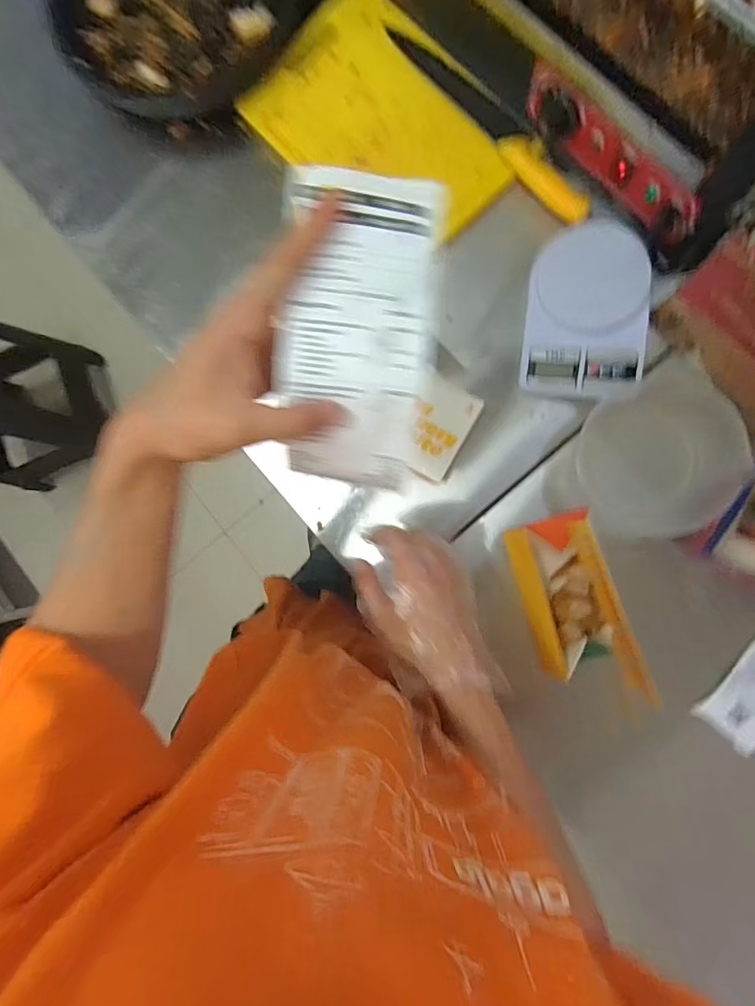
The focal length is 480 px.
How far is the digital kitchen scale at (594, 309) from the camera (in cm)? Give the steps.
Edges: (587, 220), (587, 400)
Actual size across the view ≈ 20.7 cm
Size in pixels = 400 − 220 = 180 px
Distance = focal length × actual size ÷ size in pixels = 480 × 20.7 ÷ 180 = 55.2 cm
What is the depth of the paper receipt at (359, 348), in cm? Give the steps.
Edges: (367, 173), (342, 481)
Actual size across the view ≈ 17.8 cm
Size in pixels = √((367 − 342)² + (481 − 173)²) = 309 px
Distance = focal length × actual size ÷ size in pixels = 480 × 17.8 ÷ 309 = 27.7 cm
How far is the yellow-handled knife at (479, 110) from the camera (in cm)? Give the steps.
Edges: (392, 27), (569, 224)
Actual size across the view ≈ 32.1 cm
Size in pixels = √((569 − 392)² + (224 − 27)²) = 265 px
Distance = focal length × actual size ÷ size in pixels = 480 × 32.1 ÷ 265 = 58.1 cm
